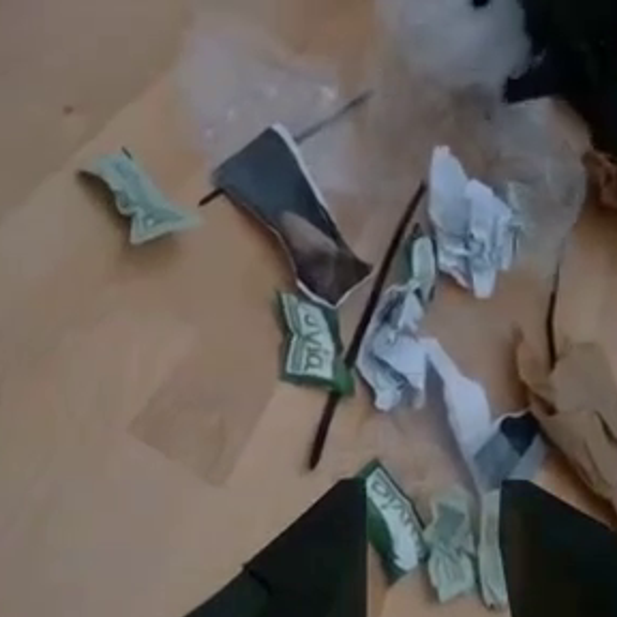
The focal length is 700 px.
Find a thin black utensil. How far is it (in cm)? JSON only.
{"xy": [393, 249], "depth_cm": 39.1}
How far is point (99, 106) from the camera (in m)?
0.320
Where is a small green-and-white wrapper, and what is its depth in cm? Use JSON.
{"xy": [393, 517], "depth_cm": 30.5}
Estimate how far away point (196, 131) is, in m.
0.346
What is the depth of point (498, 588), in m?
0.327
